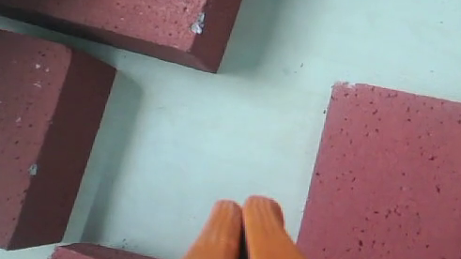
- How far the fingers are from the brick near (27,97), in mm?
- 204 mm
